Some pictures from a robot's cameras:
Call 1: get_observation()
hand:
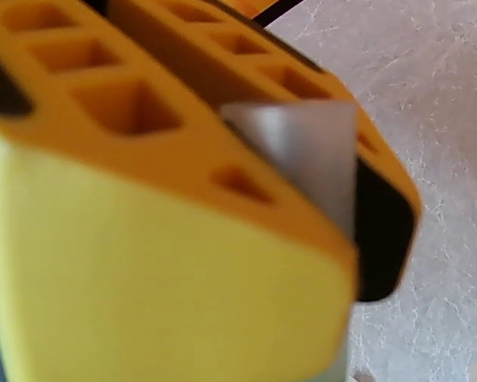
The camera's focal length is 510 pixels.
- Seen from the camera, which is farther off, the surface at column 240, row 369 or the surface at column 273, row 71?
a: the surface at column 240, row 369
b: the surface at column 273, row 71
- b
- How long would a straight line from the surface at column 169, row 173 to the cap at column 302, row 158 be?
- 1.5 cm
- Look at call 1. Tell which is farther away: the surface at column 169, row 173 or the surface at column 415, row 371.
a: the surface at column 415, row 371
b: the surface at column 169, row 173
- a
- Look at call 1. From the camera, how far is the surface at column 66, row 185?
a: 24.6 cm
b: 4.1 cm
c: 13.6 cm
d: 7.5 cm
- b
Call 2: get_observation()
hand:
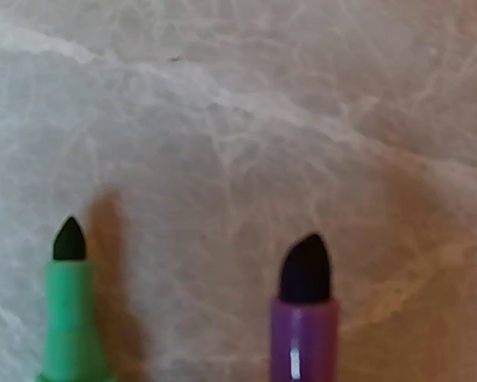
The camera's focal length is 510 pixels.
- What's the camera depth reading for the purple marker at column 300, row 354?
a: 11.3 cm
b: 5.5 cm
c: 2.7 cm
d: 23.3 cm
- b
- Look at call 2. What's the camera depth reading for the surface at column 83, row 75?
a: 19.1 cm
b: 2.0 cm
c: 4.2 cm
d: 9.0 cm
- d
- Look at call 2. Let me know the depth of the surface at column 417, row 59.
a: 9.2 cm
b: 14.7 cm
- a
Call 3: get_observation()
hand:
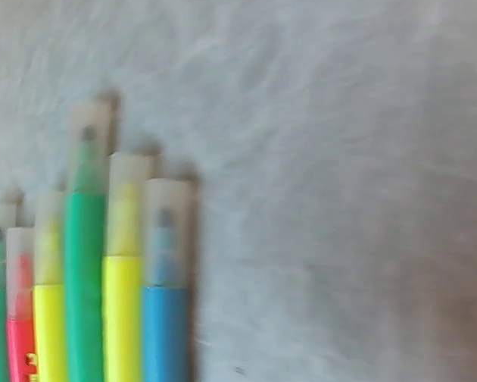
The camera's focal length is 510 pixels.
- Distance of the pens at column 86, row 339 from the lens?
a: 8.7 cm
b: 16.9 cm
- b
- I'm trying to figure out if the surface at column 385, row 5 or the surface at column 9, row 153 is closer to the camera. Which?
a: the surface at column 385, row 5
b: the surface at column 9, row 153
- a
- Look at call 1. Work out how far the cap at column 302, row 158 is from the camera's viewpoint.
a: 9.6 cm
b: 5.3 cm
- b
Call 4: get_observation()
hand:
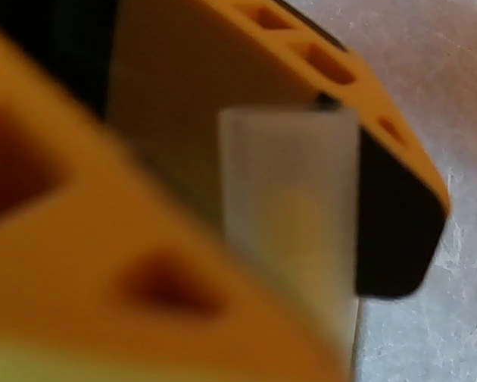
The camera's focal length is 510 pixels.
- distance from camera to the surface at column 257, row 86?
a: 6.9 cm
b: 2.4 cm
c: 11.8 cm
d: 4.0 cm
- a
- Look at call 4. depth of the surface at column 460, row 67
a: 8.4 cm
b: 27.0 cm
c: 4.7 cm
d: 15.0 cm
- b
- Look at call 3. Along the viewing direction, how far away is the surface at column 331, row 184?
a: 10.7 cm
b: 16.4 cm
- b
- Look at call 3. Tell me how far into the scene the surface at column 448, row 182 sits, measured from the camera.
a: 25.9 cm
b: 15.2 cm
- b
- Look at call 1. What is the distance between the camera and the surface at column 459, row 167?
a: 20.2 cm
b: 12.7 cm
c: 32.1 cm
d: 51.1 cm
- c
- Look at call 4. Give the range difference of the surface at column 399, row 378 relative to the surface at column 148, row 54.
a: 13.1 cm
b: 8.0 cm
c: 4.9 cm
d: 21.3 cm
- a
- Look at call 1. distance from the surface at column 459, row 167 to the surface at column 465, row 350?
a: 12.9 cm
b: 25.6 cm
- a
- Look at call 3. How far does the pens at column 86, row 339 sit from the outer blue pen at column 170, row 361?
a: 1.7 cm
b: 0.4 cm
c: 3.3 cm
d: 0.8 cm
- c
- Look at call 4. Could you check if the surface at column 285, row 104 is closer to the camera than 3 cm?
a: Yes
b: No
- b
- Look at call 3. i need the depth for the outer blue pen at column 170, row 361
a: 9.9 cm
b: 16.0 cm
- b
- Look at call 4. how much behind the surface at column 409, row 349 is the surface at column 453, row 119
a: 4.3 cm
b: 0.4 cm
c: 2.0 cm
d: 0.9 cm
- a
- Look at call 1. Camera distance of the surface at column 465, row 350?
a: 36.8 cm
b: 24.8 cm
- b
